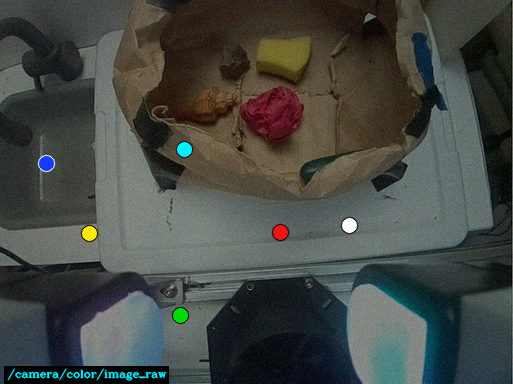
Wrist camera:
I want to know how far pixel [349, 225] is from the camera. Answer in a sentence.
The depth of pixel [349, 225] is 283mm.
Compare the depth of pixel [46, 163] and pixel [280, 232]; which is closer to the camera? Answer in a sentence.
Weighing pixel [46, 163] against pixel [280, 232] for camera distance, the nearer is pixel [280, 232].
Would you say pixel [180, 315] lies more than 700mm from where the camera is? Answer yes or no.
No
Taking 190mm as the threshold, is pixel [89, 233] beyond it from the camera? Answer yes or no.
Yes
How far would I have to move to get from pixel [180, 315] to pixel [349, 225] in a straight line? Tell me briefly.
Straight-line distance, pixel [180, 315] to pixel [349, 225]: 217mm.
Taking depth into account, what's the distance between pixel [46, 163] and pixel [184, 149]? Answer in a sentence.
The 3D distance between pixel [46, 163] and pixel [184, 149] comes to 345mm.
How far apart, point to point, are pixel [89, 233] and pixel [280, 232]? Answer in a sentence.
The real-world distance between pixel [89, 233] and pixel [280, 232] is approximately 233mm.
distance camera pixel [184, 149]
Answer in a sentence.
The depth of pixel [184, 149] is 175mm.
